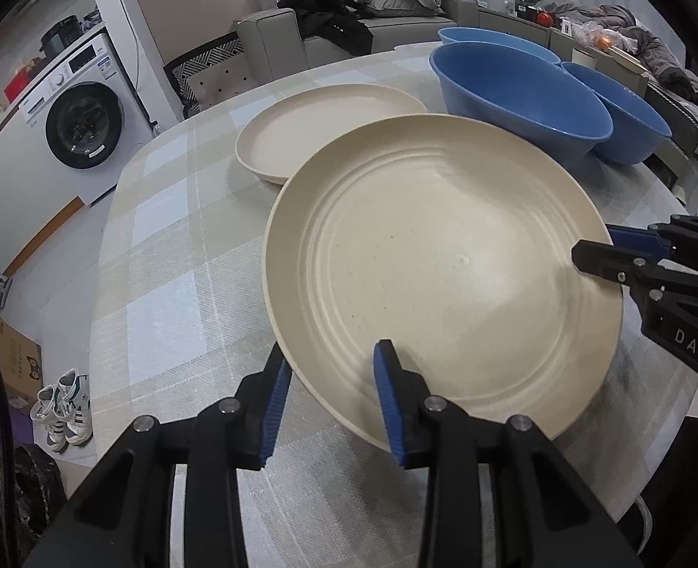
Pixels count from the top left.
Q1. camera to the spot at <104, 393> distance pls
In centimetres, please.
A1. 18.2 centimetres

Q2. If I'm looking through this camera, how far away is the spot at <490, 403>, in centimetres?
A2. 12.8 centimetres

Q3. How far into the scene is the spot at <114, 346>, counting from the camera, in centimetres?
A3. 20.8 centimetres

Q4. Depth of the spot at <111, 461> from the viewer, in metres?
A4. 0.045 metres

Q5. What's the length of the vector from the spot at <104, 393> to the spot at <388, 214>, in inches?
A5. 11.3 inches

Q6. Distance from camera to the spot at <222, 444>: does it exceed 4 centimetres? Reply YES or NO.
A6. YES

